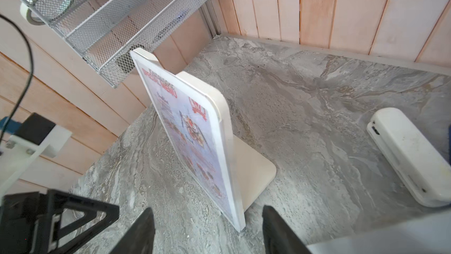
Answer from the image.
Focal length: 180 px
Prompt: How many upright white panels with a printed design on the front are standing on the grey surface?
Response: There is one upright white panel with a printed design.

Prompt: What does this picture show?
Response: A white panel with a colourful printed front stands on a grey marbled surface, with a rounded white object to the right, a metal mesh basket above, wood-look panelling behind and dark gripper fingers at the bottom edge.

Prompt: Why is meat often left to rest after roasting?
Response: Resting lets the juices settle back through the meat, so it stays moister when cut.

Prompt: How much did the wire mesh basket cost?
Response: The photo can't show that.

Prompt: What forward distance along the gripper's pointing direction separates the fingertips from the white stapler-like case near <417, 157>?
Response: about 9.2 centimeters

